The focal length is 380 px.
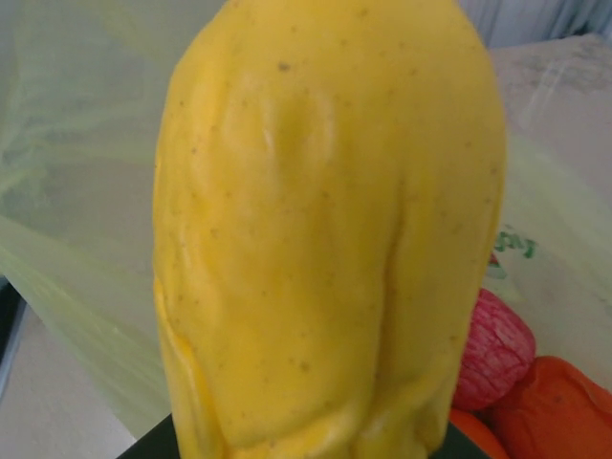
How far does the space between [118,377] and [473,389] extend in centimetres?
24.7

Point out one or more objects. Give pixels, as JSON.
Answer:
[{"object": "big yellow fruit", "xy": [325, 229]}]

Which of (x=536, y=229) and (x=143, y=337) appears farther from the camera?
(x=536, y=229)

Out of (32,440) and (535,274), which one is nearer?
(32,440)

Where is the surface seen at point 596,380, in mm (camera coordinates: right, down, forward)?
(204, 107, 261)

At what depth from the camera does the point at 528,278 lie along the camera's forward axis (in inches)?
12.22

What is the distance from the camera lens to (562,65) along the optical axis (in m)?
0.494

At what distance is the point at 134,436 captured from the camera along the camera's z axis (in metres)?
0.257

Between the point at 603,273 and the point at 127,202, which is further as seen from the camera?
the point at 127,202

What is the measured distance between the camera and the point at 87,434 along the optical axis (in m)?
0.260

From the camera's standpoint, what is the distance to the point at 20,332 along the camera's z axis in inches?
12.20

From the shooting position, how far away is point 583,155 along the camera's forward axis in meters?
0.392

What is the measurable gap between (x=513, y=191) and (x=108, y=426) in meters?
0.399

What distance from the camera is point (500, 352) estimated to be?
19.2 centimetres

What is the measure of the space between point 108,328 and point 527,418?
11.50 inches

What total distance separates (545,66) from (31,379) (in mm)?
657

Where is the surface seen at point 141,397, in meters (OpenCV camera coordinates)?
(-0.119, 0.124, 0.272)

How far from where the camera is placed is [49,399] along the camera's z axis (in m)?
0.276
